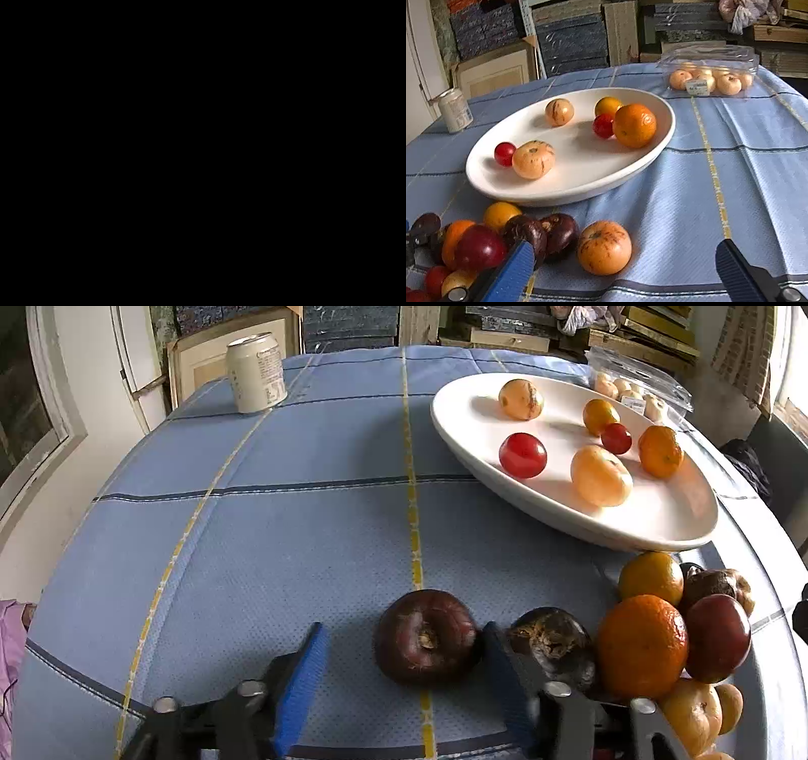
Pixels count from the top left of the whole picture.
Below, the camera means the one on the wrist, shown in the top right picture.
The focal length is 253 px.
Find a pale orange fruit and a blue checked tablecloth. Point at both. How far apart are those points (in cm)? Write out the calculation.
Pale orange fruit: at (604, 247), depth ≈ 16.0 cm
Blue checked tablecloth: at (772, 192), depth ≈ 20.9 cm
Difference in the image plane ≈ 15.6 cm
Depth difference = 20.9 - 16.0 = 4.9 cm
Distance = √(difference in the image plane² + depth difference²) = √(15.6² + 4.9²) = 16.4 cm
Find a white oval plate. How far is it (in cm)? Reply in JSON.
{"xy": [562, 192], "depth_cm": 19.5}
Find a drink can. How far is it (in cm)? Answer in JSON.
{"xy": [454, 110], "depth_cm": 43.3}
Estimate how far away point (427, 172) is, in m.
0.34
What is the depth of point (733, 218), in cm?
19.7
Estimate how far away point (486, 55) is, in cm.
124.3
